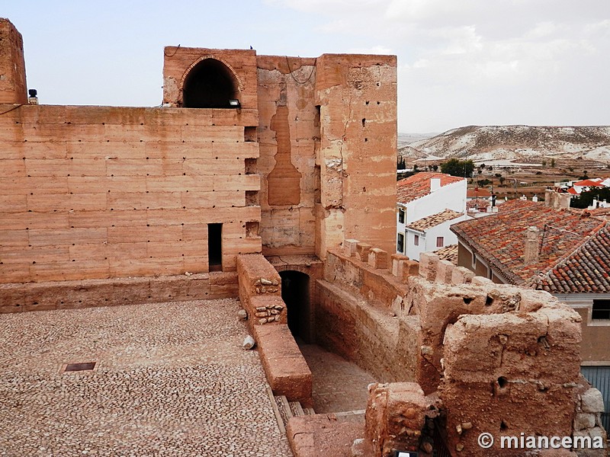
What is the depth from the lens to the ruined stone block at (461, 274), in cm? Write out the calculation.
Edge pixels: (451, 275), (475, 275)
Real size across the line of sight ≈ 39.2 cm
Size in pixels = 475 - 451 = 24 px
Focal length ≈ 550 px
Distance from the camera = focal length · real size / size in pixels = 550 · 39.2 / 24 = 898.3 cm
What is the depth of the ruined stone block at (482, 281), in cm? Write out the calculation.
Edge pixels: (471, 279), (494, 284)
Real size across the line of sight ≈ 33.5 cm
Size in pixels = √((494 - 471)² + (284 - 279)²) = 24 px
Distance from the camera = focal length · real size / size in pixels = 550 · 33.5 / 24 = 767.7 cm
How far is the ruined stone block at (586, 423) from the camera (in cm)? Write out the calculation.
Edge pixels: (573, 423), (596, 423)
Real size across the line of sight ≈ 22.6 cm
Size in pixels = 596 - 573 = 23 px
Distance from the camera = focal length · real size / size in pixels = 550 · 22.6 / 23 = 540.4 cm
